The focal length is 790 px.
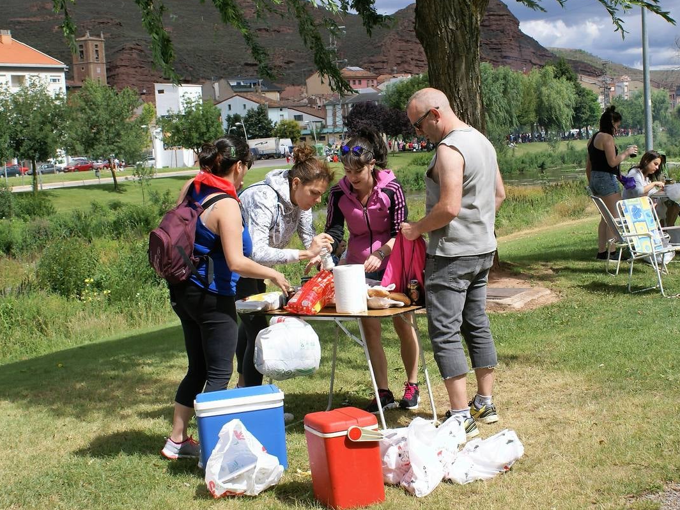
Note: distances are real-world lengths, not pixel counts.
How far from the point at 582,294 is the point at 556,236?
5.76m

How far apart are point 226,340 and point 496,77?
244 feet

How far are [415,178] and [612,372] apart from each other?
43.2m

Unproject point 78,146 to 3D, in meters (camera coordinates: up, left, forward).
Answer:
(7.85, 18.90, 57.93)

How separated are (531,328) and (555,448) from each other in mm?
3165

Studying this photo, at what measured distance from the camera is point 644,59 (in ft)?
52.9

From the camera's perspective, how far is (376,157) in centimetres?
496

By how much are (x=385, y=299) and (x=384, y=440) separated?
0.86m

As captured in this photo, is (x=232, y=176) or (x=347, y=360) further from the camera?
(x=347, y=360)

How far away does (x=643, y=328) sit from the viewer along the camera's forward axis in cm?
681

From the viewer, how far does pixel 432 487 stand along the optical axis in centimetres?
390

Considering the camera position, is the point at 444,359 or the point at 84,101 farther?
the point at 84,101

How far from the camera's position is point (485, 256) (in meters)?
4.55

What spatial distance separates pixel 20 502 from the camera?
169 inches

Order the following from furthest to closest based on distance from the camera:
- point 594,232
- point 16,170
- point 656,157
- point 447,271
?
point 16,170 → point 594,232 → point 656,157 → point 447,271

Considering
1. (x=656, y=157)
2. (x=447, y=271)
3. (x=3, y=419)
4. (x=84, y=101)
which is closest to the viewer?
(x=447, y=271)

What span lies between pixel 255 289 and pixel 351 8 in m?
5.88

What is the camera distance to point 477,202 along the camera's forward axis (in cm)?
444

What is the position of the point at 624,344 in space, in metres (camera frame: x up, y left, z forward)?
(-0.72, -2.28, 6.32)

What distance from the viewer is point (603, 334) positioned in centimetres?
675

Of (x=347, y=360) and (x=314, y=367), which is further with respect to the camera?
(x=347, y=360)

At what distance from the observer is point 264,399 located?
4192 mm

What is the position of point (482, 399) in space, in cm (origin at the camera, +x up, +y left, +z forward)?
(-90, -89, 493)
